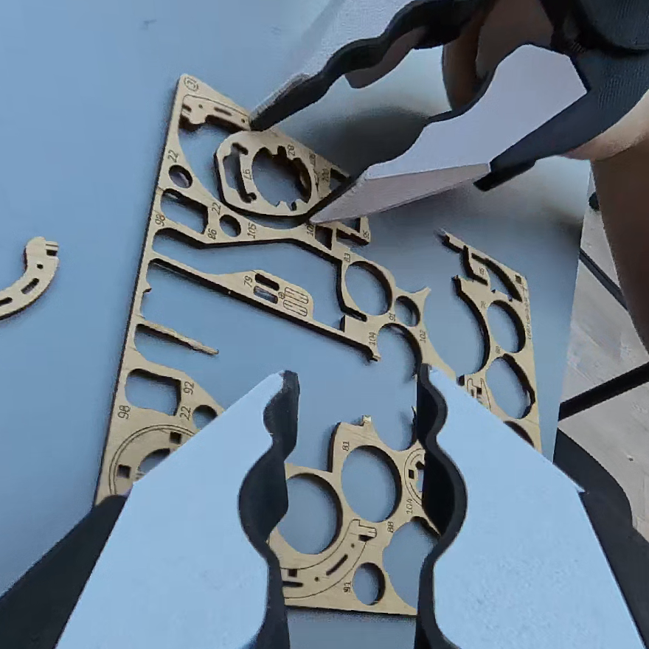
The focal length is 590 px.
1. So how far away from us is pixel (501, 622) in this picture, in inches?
2.6 in
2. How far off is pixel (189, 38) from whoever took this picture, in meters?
0.231 m
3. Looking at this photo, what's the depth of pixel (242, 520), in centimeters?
8.6 cm
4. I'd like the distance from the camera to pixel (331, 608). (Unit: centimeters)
16.5 cm
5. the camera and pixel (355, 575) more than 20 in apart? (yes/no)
no
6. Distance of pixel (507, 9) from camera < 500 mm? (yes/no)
yes
